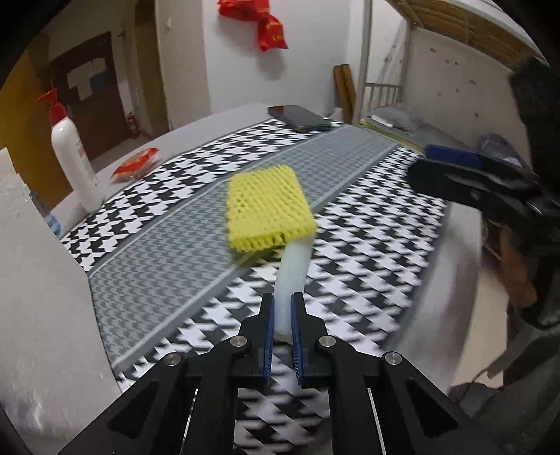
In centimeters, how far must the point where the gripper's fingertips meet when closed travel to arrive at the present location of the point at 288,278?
1.7

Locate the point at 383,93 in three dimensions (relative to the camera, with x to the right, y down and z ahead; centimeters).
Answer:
(82.2, -121.1, 128.4)

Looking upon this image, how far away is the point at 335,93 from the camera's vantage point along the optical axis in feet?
5.884

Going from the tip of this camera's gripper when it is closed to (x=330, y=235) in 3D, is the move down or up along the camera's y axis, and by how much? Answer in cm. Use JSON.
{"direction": "up", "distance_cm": 4.2}

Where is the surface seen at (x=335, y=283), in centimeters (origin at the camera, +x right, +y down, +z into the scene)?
(4.1, 3.0, 15.9)

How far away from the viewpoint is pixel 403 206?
21.9 centimetres

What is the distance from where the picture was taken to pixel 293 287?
0.135m

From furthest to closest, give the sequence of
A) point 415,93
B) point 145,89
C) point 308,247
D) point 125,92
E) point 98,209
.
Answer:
point 125,92 > point 145,89 > point 415,93 > point 98,209 > point 308,247

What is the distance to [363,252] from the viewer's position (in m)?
0.177

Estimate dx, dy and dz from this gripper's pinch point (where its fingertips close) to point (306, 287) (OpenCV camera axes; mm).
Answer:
(19, -3, 26)

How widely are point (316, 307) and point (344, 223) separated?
0.090m

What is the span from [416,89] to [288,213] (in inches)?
87.95

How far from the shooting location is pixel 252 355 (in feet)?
0.244

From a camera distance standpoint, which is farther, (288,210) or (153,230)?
(153,230)

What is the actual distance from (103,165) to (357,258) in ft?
10.776

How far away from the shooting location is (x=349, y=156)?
0.290m

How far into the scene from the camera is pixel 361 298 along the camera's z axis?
0.492 feet

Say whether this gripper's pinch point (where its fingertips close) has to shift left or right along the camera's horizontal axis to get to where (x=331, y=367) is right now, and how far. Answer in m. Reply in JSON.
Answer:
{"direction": "right", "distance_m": 0.018}

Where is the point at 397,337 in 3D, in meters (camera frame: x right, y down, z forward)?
(0.083, 0.067, 0.128)

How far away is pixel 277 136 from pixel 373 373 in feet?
1.169

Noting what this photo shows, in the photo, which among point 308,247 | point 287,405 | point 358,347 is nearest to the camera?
point 287,405

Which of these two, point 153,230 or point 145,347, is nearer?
point 145,347

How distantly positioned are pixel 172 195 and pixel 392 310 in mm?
258

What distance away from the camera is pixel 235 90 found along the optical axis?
110.2cm

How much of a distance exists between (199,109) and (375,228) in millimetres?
1474

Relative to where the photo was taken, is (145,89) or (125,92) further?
(125,92)

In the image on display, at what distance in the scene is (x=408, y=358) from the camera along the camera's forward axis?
11.7 cm
